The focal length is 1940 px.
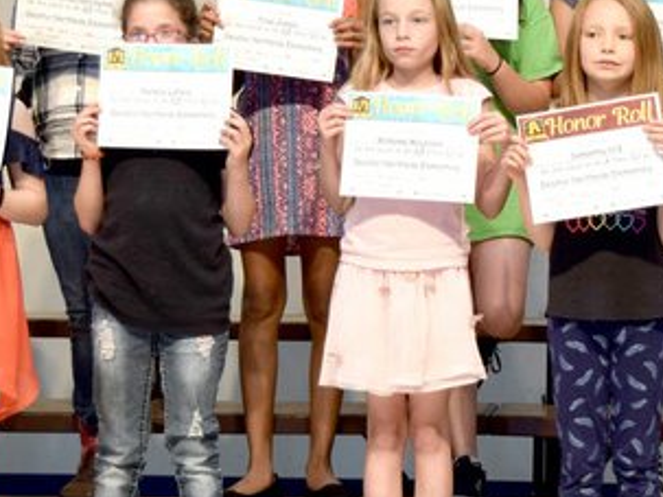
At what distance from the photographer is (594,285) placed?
4349 millimetres

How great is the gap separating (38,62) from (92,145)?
556 millimetres

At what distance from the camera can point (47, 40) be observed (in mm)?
4806

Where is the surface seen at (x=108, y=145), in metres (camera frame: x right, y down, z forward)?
(-0.51, -0.24, 4.50)

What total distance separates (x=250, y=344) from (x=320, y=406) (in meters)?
0.24

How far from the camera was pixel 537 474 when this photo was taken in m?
5.30

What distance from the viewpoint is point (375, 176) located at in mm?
4362

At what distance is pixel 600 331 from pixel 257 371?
0.97 meters

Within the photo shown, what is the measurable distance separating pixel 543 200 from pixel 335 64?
79cm

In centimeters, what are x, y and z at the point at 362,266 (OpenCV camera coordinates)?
(7, 4, 447)

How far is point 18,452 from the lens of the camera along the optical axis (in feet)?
22.7

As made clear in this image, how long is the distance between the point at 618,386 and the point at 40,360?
3.09m

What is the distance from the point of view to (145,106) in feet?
14.7

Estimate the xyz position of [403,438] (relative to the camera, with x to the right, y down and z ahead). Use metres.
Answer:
(0.17, 0.45, 4.58)

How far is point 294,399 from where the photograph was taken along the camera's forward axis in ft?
22.4

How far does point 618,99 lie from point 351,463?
287 cm

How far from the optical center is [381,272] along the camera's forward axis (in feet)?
14.6

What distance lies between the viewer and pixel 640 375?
14.2 feet
